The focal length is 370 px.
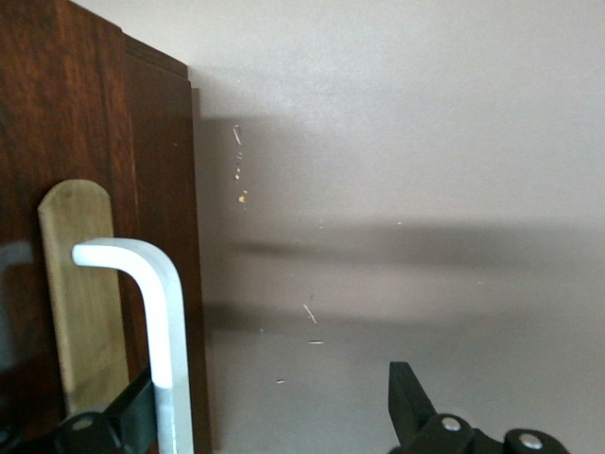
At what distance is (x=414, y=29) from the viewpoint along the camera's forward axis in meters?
0.230

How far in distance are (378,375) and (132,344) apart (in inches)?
7.41

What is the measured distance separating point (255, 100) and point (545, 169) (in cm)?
19.7

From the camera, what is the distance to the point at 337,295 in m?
0.276

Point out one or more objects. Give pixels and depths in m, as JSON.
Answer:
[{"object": "handle", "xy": [156, 331], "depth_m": 0.124}]

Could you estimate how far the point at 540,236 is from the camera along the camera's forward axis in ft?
0.785

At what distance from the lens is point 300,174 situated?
0.866 feet

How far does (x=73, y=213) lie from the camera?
5.24 inches

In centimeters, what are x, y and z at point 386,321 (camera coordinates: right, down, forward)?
(6.0, 6.7, 27.2)

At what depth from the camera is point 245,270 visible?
28.7cm

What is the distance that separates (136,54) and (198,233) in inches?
5.20

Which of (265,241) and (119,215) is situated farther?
(265,241)

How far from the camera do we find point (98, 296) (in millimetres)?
143

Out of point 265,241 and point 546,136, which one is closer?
point 546,136

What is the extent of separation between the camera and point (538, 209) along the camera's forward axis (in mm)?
235

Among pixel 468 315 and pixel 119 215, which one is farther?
pixel 468 315

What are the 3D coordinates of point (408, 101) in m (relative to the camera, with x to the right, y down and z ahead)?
(0.068, -0.085, 0.239)

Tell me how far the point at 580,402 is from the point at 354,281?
0.178 metres
